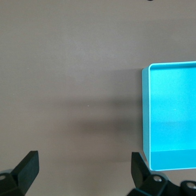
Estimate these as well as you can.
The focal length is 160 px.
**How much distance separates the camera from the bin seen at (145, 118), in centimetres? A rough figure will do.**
50

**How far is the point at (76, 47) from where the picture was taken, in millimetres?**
522

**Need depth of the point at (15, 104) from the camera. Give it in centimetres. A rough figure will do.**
55

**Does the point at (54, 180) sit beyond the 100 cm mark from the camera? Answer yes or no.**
No.

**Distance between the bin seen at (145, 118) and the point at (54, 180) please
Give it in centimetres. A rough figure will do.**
41

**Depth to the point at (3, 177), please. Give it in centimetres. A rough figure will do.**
11

